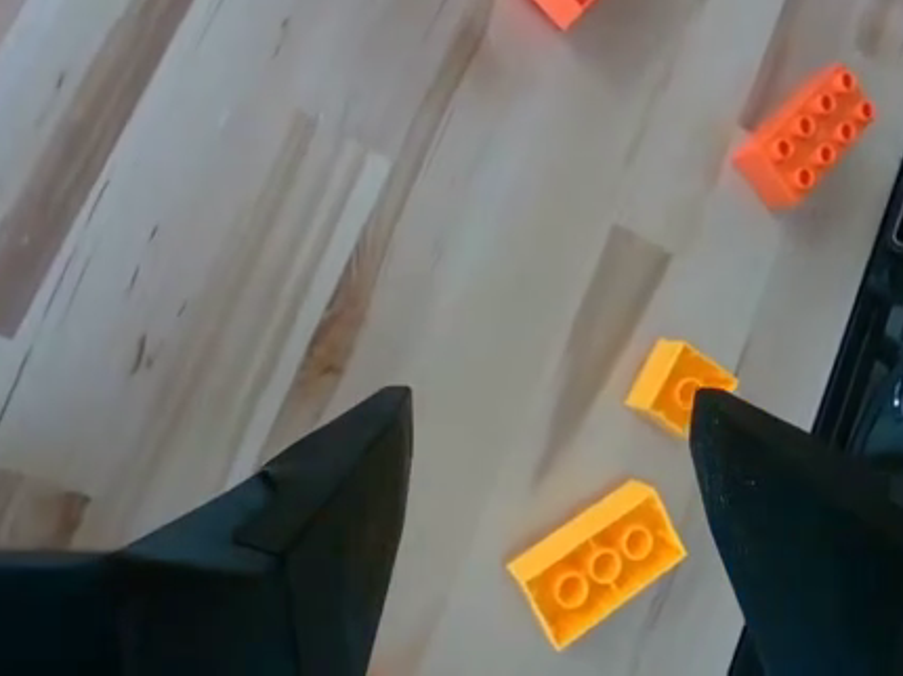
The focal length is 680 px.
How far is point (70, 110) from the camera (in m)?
0.23
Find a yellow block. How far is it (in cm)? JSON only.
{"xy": [601, 559], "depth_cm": 26.5}
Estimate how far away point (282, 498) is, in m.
0.07
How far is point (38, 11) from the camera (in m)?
0.23
